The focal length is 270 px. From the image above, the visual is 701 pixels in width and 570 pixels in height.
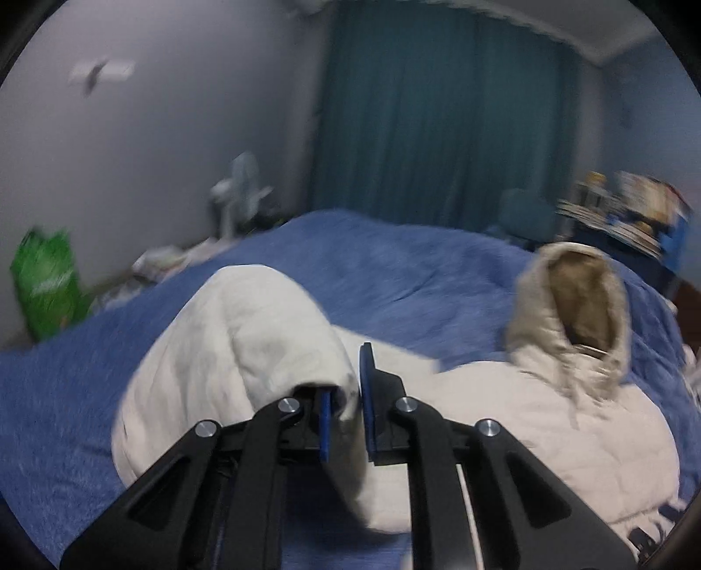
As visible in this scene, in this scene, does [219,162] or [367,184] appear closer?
[219,162]

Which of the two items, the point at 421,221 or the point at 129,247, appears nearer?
the point at 129,247

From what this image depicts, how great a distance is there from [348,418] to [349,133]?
7.610 ft

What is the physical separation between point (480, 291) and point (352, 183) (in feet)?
5.960

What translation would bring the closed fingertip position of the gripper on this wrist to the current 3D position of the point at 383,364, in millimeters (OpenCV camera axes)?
(39, 53, 170)

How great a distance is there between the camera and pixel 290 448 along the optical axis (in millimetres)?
63

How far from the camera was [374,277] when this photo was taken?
0.612 m

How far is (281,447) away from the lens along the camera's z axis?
0.204 ft

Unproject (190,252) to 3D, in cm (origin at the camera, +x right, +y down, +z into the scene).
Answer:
(-91.7, -20.1, 136.1)

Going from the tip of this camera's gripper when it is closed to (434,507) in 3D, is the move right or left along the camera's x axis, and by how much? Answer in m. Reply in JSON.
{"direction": "right", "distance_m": 0.018}

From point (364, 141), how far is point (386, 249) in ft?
5.496

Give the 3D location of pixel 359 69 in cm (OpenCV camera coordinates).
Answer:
(9.2, -185.2, 175.1)

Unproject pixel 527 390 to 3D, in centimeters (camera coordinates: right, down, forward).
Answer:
(26.2, 15.1, 31.4)

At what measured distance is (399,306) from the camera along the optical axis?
472 millimetres

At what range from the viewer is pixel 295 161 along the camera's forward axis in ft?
6.994

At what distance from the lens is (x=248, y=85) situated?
137.1 centimetres

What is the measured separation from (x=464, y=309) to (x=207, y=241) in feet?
5.294

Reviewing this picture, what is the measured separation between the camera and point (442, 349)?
0.391 metres

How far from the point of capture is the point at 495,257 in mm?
697

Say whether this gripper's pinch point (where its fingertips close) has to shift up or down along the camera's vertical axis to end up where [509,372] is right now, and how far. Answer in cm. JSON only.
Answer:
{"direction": "down", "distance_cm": 9.7}

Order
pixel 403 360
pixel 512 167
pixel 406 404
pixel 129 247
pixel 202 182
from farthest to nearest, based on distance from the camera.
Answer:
1. pixel 512 167
2. pixel 202 182
3. pixel 129 247
4. pixel 403 360
5. pixel 406 404

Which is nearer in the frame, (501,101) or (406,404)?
(406,404)

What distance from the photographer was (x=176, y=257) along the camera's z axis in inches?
49.46

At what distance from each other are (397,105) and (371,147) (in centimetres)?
43.5

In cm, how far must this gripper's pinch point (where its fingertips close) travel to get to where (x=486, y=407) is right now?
27.0

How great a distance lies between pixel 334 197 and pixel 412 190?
26.25 inches

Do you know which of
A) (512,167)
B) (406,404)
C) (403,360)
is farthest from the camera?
(512,167)
